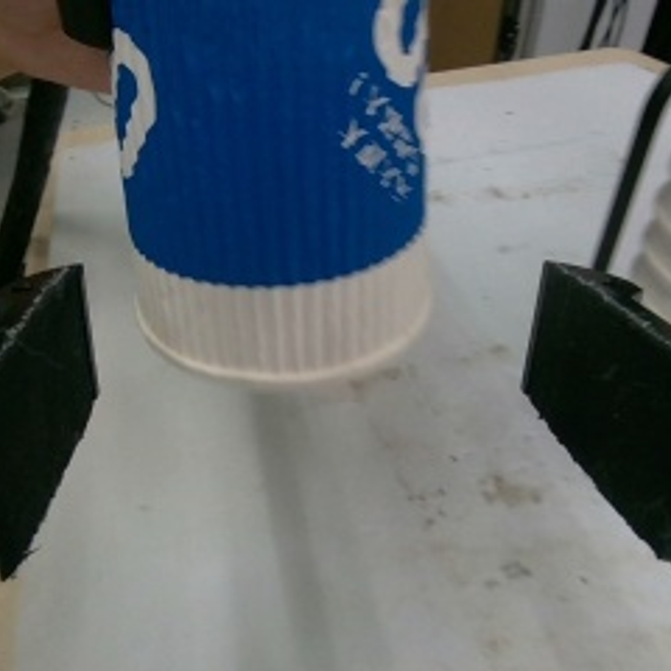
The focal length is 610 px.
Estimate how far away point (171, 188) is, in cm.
11.0
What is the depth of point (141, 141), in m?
0.110
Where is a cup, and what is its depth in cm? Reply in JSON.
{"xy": [272, 160], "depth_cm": 10.3}
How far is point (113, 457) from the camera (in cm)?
24.6
